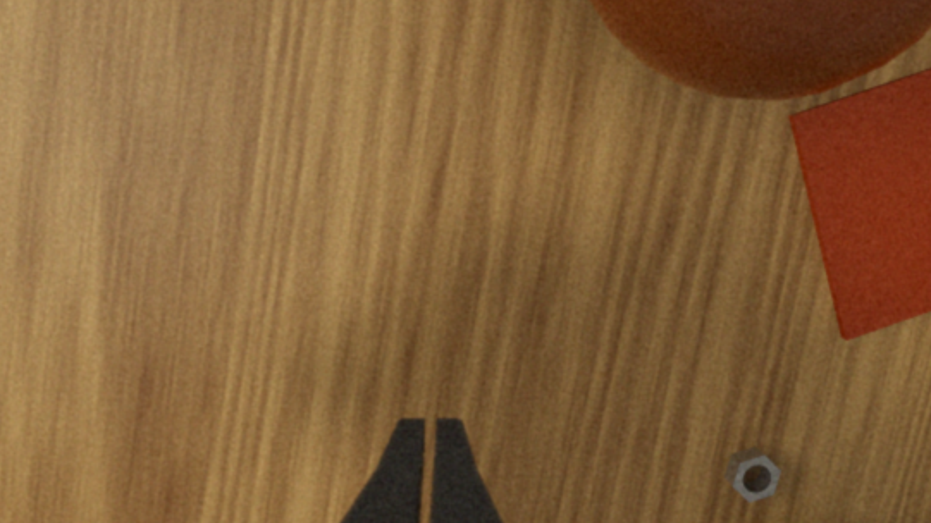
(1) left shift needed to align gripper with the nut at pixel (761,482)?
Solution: No.
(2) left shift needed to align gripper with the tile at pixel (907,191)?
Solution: No.
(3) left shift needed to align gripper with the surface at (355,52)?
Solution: Yes.
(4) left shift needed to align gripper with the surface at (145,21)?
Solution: Yes.
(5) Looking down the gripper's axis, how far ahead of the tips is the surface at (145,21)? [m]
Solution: 0.082 meters.
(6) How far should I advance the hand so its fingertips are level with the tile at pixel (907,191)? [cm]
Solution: 9.3 centimeters.
